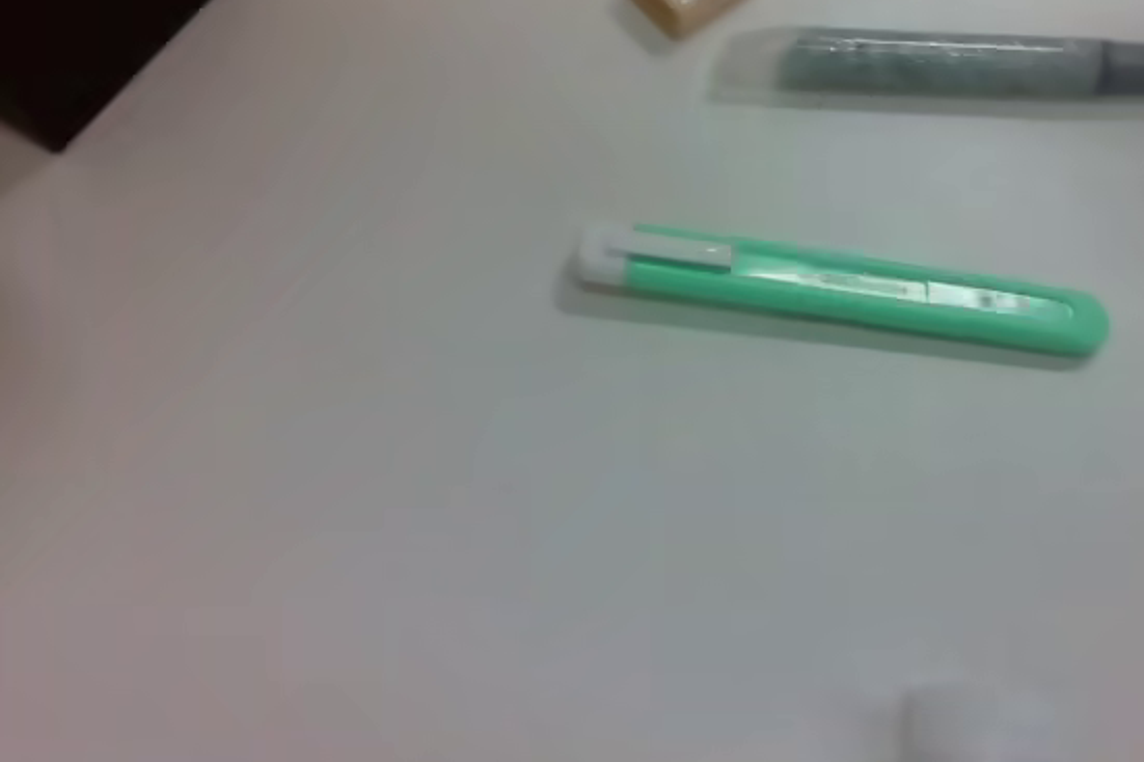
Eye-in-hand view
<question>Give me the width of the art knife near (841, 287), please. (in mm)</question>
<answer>17 mm</answer>
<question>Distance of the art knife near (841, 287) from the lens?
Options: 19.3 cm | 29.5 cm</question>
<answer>29.5 cm</answer>
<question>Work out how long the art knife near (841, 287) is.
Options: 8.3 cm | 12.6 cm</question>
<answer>12.6 cm</answer>
